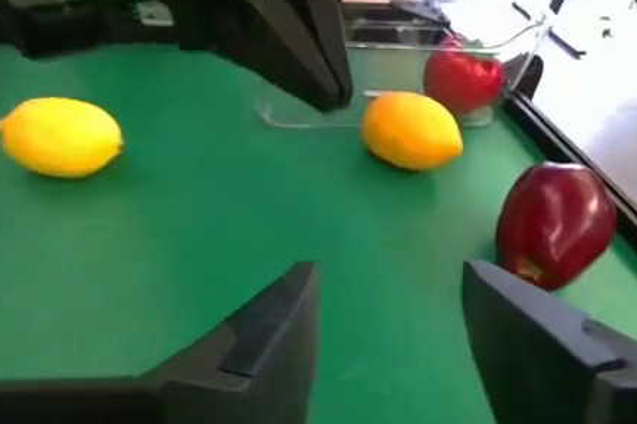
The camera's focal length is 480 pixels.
<question>Say someone nudges the red fruit at [556, 227] straight away from the middle of the picture. Would it slide right or left? Return JSON.</question>
<answer>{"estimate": "right"}</answer>
<question>Suppose the red fruit at [556, 227] and the yellow plastic lemon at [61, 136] swapped spots. In the image, which side of the yellow plastic lemon would the red fruit at [556, 227] then be on: right or left? Return JSON.</question>
<answer>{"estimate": "left"}</answer>
<question>Rotating the picture 90 degrees counterclockwise, which would sit farther right, the yellow plastic lemon or the red fruit at [556, 227]? Return JSON.</question>
<answer>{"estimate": "the red fruit"}</answer>
<question>A curtain is lowered over the photo from its top edge. Which of the yellow plastic lemon or the red fruit at [556, 227] gets covered first? Return JSON.</question>
<answer>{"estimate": "the yellow plastic lemon"}</answer>
